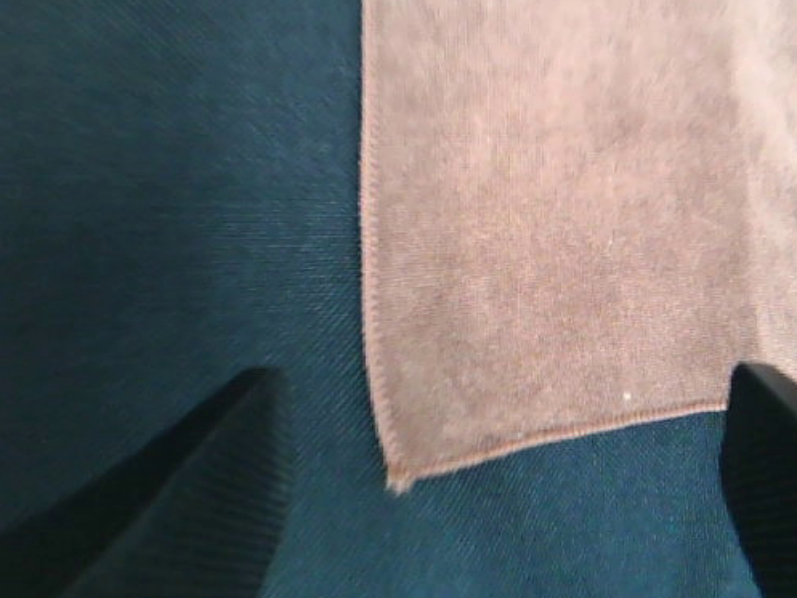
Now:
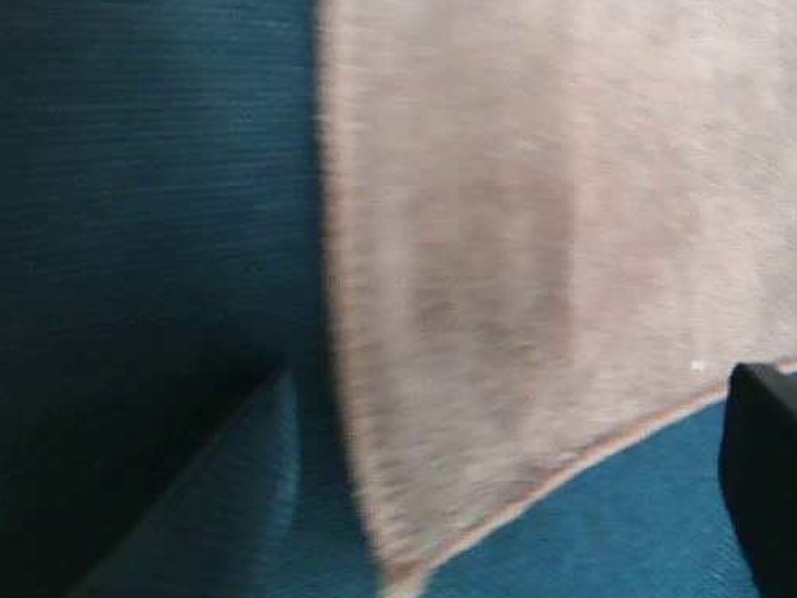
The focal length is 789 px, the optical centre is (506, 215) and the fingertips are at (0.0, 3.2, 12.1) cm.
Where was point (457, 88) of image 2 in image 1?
[435, 202]
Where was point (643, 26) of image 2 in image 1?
[561, 169]
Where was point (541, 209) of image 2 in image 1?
[495, 274]
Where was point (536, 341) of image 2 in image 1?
[495, 358]
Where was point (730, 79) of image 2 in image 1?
[632, 202]
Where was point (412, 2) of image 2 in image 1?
[407, 155]
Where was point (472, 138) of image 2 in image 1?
[446, 230]
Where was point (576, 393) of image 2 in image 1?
[526, 398]
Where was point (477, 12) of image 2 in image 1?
[445, 161]
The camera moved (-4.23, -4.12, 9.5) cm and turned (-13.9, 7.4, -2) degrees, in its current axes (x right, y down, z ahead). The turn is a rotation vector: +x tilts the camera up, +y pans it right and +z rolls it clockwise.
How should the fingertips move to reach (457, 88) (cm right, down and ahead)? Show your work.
Match in image 1: (435, 202)
Lens distortion: small
Without the rotation = (435, 202) rotated by (13.9, -7.4, 2) degrees = (330, -1)
Shift in x = 330 - 457 = -127 px
Pixels from centre = 330 - 506 = -176 px
Depth = (focal length * move right - pixels from centre * move ahead) / shift = (789 * (-4.23) - (-176) * 9.5) / (-127) = (-3337.47 - (-1672)) / (-127) = -1665.47 / (-127) = 13.1 cm
Right of the camera = (x - centre x) * depth / focal length = (457 - 506) * 13.1 / 789 = -0.8 cm
Down from the camera = (y - centre y) * depth / focal length = (88 - 215) * 13.1 / 789 = -2.1 cm
Offset = (right, down, depth) - fingertips = (-0.8, -2.1, 13.1) - (0.0, 3.2, 12.1) = (-0.8, -5.3, 1.0) cm
Between the fingers? no
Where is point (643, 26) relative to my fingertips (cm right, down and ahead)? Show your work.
Match in image 1: (561, 169)
Lens distortion: small
Without the rotation = (561, 169) rotated by (13.9, -7.4, 2) degrees = (464, -30)
Shift in x = 464 - 643 = -179 px
Pixels from centre = 464 - 506 = -42 px
Depth = (focal length * move right - pixels from centre * move ahead) / shift = (789 * (-4.23) - (-42) * 9.5) / (-179) = (-3337.47 - (-399)) / (-179) = -2938.47 / (-179) = 16.4 cm
Right of the camera = (x - centre x) * depth / focal length = (643 - 506) * 16.4 / 789 = 2.8 cm
Down from the camera = (y - centre y) * depth / focal length = (26 - 215) * 16.4 / 789 = -3.9 cm
Offset = (right, down, depth) - fingertips = (2.8, -3.9, 16.4) - (0.0, 3.2, 12.1) = (2.8, -7.1, 4.3) cm
Between the fingers? no
